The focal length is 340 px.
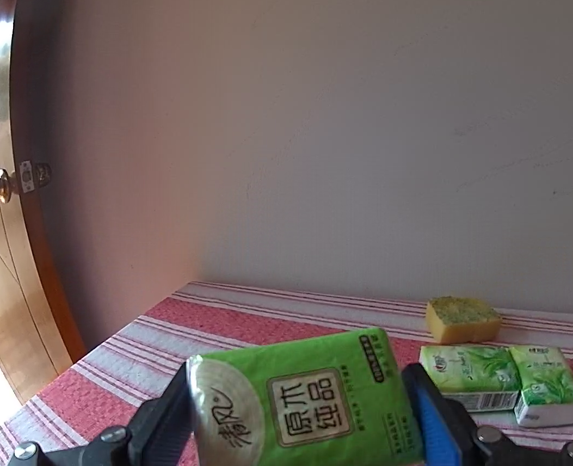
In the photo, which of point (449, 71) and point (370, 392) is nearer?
point (370, 392)

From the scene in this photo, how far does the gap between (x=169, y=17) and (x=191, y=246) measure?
1.157 ft

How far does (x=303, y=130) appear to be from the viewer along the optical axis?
37.1cm

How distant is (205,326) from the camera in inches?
13.38

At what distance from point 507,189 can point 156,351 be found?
0.40m

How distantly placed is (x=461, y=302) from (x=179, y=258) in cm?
39.6

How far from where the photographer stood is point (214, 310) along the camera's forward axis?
37.5 cm

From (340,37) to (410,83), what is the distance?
93mm

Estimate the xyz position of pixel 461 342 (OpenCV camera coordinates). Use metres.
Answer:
(0.160, 0.095, 0.260)

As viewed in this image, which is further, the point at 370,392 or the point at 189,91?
the point at 189,91

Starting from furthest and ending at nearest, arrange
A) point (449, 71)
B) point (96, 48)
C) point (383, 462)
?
point (96, 48) → point (449, 71) → point (383, 462)

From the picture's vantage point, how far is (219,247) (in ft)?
1.50

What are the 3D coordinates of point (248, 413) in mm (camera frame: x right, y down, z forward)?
(-11, 49, 81)

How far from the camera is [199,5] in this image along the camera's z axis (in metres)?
0.37

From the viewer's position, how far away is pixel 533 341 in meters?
0.24

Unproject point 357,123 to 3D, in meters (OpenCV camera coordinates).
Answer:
(0.076, -0.121, 0.345)

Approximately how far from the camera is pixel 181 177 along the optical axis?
1.493ft

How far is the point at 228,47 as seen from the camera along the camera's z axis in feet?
1.24

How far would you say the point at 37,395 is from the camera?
0.736 ft

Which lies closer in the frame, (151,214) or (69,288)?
(151,214)

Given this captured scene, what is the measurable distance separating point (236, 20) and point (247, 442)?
44.1 cm

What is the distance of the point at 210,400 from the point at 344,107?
332 millimetres

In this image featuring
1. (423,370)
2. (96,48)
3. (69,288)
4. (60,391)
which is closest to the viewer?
(423,370)
